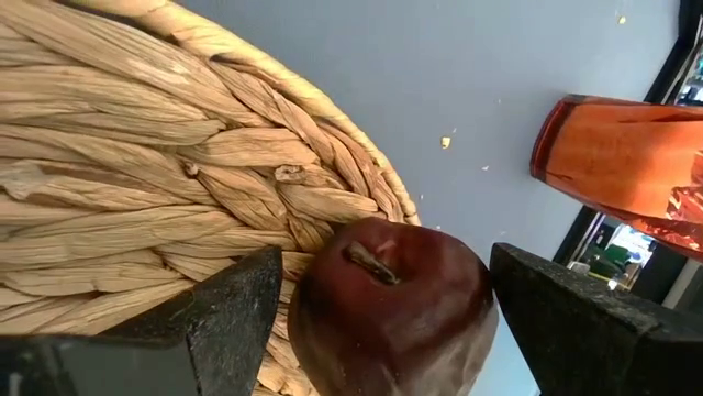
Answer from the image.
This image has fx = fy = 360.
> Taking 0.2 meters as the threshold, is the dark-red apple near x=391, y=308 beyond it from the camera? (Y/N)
N.
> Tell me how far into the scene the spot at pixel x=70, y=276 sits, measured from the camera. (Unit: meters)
Around 0.072 meters.
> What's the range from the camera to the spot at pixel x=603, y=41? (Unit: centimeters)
Around 23.8 centimeters.
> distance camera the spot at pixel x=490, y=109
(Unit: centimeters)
Around 17.6 centimeters.
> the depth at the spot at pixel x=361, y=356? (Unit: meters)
Around 0.086 meters.
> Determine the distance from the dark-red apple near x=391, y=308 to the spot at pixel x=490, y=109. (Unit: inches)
Around 5.0 inches.
